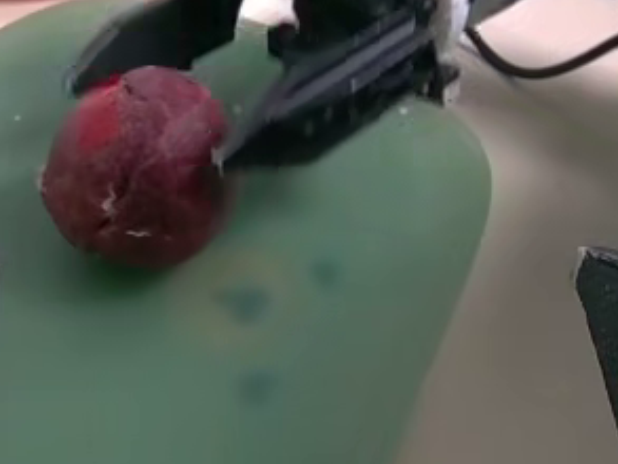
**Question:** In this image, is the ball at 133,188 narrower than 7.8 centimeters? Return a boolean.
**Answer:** true

